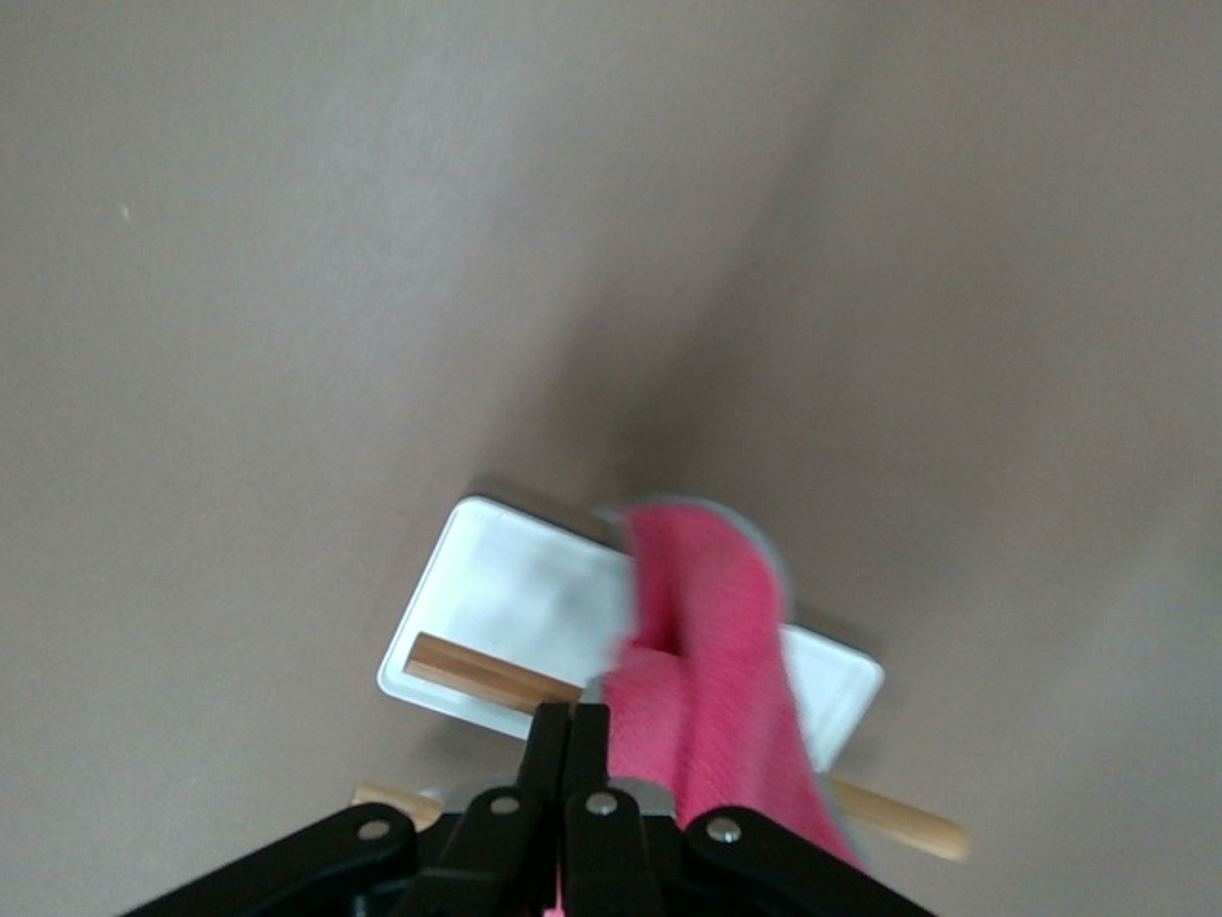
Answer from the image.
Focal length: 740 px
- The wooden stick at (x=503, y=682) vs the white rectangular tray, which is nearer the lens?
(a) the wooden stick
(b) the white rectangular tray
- a
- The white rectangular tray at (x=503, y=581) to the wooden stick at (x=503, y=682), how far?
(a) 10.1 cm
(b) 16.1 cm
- a
